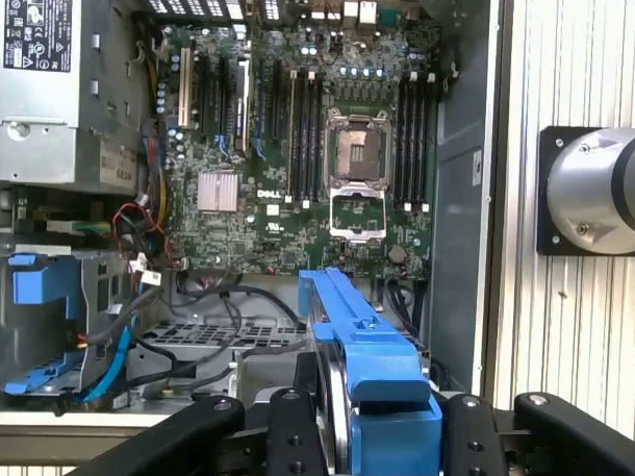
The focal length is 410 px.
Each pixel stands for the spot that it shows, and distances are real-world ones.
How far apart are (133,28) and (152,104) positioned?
78 millimetres

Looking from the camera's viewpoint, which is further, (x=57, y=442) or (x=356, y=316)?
(x=57, y=442)

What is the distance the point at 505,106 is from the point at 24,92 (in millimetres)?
380

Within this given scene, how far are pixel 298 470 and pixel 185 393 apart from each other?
1.116 ft

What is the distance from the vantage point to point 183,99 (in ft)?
1.477

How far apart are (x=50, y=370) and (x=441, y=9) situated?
510 mm

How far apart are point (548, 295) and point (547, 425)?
483 mm

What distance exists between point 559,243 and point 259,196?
37.2 centimetres

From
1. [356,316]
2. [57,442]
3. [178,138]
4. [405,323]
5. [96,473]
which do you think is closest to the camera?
[96,473]

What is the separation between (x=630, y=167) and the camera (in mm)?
397

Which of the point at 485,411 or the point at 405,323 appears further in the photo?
the point at 405,323

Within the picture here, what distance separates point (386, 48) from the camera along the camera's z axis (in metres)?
0.471

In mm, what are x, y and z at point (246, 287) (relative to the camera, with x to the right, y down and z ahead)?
(-83, 58, 471)

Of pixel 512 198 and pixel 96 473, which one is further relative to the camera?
pixel 512 198

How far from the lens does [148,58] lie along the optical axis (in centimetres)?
43.5

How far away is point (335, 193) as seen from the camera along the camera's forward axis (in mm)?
463

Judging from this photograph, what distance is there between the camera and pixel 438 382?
15.99 inches

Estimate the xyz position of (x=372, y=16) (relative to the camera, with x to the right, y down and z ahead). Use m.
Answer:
(0.059, -0.240, 0.440)

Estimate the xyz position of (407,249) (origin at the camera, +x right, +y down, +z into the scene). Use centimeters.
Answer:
(10.6, 1.3, 48.0)

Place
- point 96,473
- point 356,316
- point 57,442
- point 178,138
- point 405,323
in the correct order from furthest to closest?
1. point 405,323
2. point 178,138
3. point 57,442
4. point 356,316
5. point 96,473

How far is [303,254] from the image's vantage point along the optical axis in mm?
474

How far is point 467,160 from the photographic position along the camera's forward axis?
1.277ft

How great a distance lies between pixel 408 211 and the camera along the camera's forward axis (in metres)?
0.470
